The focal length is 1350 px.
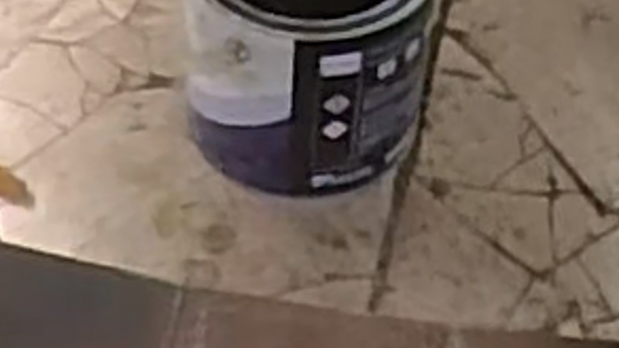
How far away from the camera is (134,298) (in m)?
0.497

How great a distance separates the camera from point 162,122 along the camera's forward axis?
846mm

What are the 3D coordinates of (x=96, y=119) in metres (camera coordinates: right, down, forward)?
(-0.134, -0.034, 0.848)

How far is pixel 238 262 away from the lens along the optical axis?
0.795m

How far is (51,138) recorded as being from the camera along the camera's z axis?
0.837 meters

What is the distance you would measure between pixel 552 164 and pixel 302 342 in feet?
1.274

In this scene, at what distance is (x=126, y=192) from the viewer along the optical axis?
81.6 cm

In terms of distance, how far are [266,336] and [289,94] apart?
0.864 feet

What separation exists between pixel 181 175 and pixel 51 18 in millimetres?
154

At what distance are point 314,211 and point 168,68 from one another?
0.462ft

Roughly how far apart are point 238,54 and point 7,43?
0.729ft

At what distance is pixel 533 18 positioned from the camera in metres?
0.908

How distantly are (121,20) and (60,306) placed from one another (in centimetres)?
43.4

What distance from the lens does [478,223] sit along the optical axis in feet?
2.686

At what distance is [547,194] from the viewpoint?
0.833m

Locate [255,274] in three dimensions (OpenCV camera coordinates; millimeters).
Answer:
(-32, 59, 790)

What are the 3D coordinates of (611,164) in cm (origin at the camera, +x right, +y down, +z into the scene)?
(19.0, -0.6, 84.4)

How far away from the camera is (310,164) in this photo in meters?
0.787
